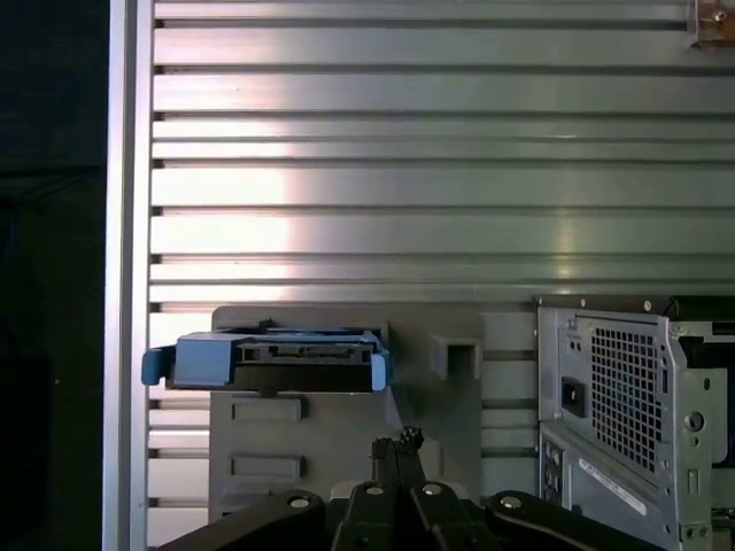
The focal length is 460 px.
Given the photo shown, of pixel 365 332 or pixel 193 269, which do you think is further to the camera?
pixel 193 269

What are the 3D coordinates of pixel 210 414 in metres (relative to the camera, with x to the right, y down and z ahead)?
(-0.124, 0.106, 0.361)

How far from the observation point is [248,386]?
21.7 centimetres

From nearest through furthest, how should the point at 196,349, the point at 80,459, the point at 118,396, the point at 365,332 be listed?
1. the point at 196,349
2. the point at 365,332
3. the point at 118,396
4. the point at 80,459

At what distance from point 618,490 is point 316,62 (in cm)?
37.1

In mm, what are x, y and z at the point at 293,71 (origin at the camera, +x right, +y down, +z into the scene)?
(-60, -175, 377)

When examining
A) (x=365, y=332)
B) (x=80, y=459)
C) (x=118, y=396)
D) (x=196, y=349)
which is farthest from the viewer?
(x=80, y=459)

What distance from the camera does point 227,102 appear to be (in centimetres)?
37.7

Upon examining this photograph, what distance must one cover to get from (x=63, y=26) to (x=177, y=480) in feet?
4.483

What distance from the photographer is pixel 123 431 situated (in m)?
0.371

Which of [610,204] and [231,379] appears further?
[610,204]

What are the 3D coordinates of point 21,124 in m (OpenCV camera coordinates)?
(-0.916, -0.419, 1.196)

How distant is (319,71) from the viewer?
1.236 ft

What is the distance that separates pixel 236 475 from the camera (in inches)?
13.80

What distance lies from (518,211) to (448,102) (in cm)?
10.7

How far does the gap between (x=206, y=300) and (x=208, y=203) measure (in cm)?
8.0

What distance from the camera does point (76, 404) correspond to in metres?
1.149

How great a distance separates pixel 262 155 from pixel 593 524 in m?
0.346

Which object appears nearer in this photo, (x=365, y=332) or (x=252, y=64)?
(x=365, y=332)

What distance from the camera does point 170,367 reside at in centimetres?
21.7

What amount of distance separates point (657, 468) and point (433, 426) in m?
0.173

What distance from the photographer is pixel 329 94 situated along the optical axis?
376mm

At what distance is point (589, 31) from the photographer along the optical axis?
0.377 meters
